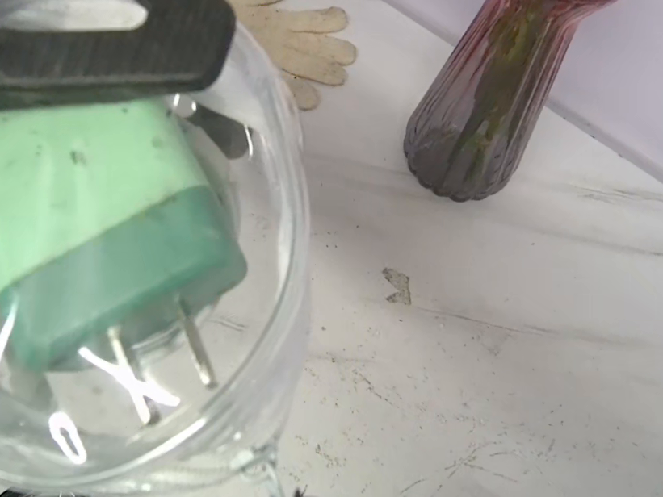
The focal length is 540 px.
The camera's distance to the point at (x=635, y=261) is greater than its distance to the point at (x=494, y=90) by 9.5 centimeters.
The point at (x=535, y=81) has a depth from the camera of 40.7 centimeters.
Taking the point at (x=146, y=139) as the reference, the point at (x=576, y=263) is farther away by 40.8 centimeters.
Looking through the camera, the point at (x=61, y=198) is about 9.0 centimeters away.
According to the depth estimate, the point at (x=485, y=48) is 40.2 centimeters from the camera.
